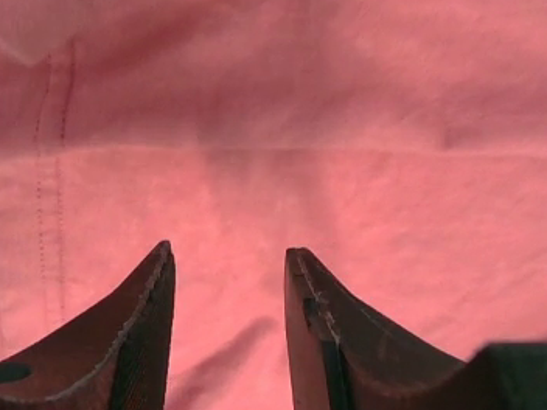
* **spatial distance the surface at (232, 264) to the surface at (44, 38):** 11 centimeters.
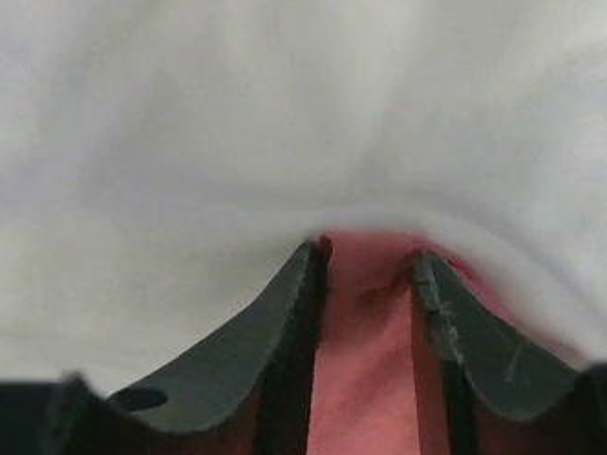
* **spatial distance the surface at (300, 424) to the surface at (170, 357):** 5 centimeters.
